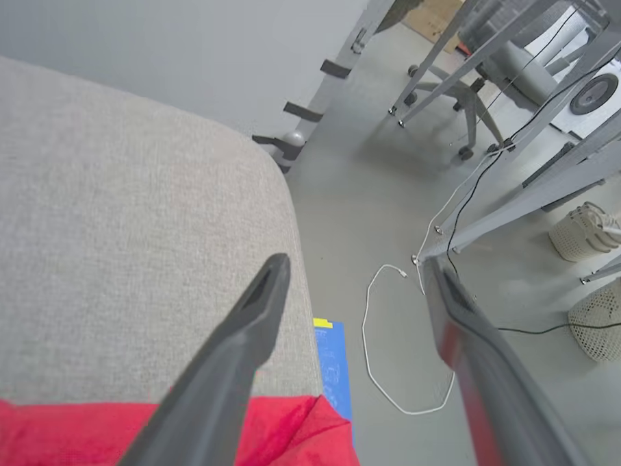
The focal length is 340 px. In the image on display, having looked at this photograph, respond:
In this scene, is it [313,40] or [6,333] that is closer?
[6,333]

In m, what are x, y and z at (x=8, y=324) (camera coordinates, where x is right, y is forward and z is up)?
(-0.170, 0.199, -0.051)

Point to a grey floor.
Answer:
(378, 192)

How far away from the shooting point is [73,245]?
9.51 inches

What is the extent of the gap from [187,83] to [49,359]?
0.445 meters

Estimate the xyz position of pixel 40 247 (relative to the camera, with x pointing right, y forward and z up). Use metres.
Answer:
(-0.175, 0.230, -0.010)

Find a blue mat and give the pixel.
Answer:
[333, 364]

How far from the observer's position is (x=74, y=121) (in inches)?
12.05

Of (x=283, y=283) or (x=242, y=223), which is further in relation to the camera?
(x=242, y=223)

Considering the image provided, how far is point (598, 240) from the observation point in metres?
1.379

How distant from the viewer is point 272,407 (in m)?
0.251

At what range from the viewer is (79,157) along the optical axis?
0.937ft

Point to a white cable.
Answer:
(365, 345)

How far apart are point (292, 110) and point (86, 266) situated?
1.435 feet

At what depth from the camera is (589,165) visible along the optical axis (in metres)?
0.624

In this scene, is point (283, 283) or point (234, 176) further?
point (234, 176)

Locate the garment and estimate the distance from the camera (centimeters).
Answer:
(112, 436), 17.8 centimeters

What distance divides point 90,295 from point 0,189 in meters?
0.096

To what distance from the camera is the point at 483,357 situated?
68mm

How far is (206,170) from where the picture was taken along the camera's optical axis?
35.3cm

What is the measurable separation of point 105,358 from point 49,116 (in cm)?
21.5
